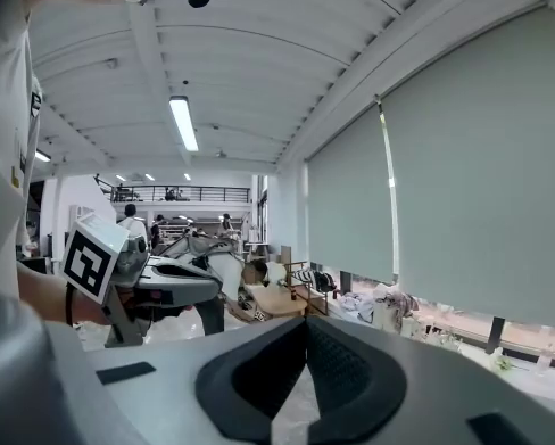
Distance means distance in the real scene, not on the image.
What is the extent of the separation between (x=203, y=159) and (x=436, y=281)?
4.441m

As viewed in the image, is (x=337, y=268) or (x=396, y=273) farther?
(x=337, y=268)

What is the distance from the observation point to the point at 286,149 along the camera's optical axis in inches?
135.16

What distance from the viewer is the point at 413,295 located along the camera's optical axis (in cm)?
105.1

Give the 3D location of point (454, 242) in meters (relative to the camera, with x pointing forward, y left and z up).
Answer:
(0.773, -1.156, -0.124)

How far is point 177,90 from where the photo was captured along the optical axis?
1760 millimetres

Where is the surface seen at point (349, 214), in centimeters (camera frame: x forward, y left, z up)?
(192.4, -85.5, 10.1)

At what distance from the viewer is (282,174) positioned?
12.749 feet

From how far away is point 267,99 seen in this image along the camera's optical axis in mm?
2052

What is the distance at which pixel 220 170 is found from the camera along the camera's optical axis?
152.54 inches

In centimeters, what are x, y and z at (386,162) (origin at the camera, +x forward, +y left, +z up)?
(138.0, -100.5, 58.9)

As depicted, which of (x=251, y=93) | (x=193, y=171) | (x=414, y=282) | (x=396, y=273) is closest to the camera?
(x=414, y=282)

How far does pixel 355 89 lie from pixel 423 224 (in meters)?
1.542

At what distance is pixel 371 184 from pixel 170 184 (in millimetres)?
6380

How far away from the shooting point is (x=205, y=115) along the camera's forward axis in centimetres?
233.7

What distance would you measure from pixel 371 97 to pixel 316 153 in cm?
140.7

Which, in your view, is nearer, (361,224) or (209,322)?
(209,322)

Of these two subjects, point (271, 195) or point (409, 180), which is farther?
point (271, 195)

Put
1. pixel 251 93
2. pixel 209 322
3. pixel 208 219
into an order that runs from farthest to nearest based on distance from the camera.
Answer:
pixel 208 219
pixel 251 93
pixel 209 322

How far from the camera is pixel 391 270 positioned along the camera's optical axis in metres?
1.295

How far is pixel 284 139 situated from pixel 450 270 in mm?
3177

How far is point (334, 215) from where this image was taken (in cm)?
223.4

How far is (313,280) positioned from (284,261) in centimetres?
175.0
